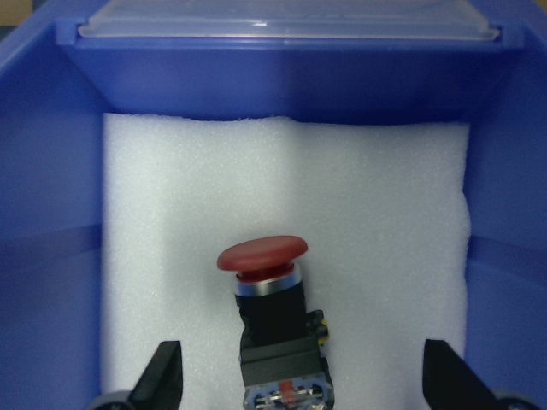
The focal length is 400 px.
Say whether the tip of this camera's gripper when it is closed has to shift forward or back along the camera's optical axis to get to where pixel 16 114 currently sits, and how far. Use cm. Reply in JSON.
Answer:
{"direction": "back", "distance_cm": 2.9}

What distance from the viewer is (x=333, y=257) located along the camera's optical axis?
0.609 ft

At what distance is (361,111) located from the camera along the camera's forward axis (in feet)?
0.590

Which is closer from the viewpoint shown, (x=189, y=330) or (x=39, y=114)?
(x=39, y=114)

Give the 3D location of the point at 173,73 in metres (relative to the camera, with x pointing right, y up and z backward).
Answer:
(-0.042, 0.055, -0.162)

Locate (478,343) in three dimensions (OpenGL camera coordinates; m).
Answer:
(0.088, -0.060, -0.172)

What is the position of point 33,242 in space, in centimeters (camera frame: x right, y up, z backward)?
(-8.7, -1.3, -14.2)

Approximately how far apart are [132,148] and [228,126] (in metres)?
0.046

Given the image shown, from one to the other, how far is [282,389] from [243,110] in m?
0.121

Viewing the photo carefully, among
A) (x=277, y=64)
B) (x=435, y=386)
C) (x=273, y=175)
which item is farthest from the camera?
(x=273, y=175)

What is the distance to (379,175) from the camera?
0.183 metres

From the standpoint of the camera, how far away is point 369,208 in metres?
0.184

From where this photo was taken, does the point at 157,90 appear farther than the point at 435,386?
Yes

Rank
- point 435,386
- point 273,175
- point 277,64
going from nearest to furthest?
point 435,386, point 277,64, point 273,175

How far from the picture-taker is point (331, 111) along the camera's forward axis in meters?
0.181

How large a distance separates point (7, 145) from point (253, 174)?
96 millimetres

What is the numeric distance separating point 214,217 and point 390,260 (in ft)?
0.278

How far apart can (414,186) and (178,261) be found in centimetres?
11.5

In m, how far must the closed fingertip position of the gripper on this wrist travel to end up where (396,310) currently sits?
0.051

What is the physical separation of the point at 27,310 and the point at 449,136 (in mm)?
185

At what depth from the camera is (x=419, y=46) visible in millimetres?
146

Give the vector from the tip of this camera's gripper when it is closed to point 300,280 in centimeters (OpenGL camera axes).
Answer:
(-0.2, 2.7, -0.2)

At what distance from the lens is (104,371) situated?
0.191m

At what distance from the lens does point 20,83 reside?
0.133m

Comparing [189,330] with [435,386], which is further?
[189,330]

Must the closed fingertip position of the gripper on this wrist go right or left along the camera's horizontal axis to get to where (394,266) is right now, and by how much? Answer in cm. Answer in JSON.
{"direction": "right", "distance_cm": 4.3}

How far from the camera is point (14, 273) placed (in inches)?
5.22
